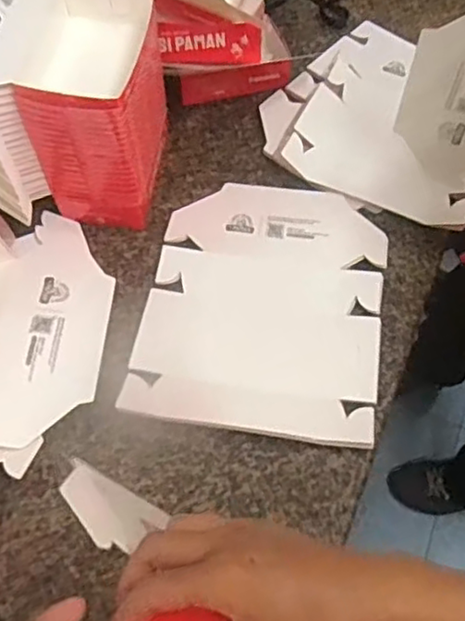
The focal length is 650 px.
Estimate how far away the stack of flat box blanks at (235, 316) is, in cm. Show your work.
Endpoints: (137, 328), (381, 328)
Real span ≈ 30.8 cm
Apparent span = 381 − 137 = 244 px
Depth = focal length × real span ÷ apparent span = 650 × 30.8 ÷ 244 = 82.0 cm
